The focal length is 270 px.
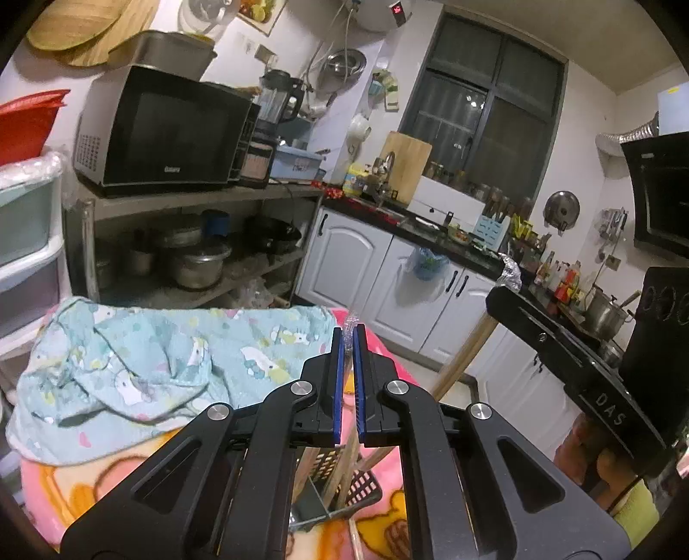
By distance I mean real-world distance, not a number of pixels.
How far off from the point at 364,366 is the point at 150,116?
0.61 metres

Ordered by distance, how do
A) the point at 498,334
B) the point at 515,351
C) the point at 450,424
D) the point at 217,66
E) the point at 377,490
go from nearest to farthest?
1. the point at 450,424
2. the point at 377,490
3. the point at 217,66
4. the point at 515,351
5. the point at 498,334

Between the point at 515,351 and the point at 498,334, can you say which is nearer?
the point at 515,351

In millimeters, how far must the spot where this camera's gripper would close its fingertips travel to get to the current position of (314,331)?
481

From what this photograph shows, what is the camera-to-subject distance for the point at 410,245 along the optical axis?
4.338ft

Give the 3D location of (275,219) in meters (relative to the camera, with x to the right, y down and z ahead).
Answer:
(-0.391, -0.310, 1.457)

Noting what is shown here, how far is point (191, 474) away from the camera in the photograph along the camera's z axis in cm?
4.0

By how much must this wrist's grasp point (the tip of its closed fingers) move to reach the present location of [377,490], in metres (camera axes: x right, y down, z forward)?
(0.035, 0.195, 0.082)

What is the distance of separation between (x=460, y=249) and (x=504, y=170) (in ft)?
2.78

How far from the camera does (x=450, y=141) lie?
5.624 feet

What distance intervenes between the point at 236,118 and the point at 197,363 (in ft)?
2.00

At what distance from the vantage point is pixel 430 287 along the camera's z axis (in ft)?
4.42

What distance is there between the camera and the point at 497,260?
150.1 centimetres

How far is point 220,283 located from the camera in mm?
899

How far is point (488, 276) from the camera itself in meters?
1.24

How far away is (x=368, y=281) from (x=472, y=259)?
577mm

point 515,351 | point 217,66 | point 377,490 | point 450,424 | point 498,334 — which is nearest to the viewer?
point 450,424

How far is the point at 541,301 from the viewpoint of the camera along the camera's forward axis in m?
1.08

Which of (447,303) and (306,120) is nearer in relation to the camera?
(306,120)

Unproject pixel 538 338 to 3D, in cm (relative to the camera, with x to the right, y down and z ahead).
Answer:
(10.0, 3.3, 10.7)

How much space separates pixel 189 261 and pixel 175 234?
107 millimetres

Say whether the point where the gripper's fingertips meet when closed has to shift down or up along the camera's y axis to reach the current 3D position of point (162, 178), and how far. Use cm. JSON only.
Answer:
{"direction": "up", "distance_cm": 25.5}

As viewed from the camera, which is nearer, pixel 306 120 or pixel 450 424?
pixel 450 424

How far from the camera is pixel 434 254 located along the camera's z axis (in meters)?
1.28

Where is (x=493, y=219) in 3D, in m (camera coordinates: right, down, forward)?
(1.042, -0.377, 1.619)

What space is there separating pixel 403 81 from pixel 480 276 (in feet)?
4.83

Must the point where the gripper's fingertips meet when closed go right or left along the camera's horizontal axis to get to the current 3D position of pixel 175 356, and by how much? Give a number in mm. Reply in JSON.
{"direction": "left", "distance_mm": 259}
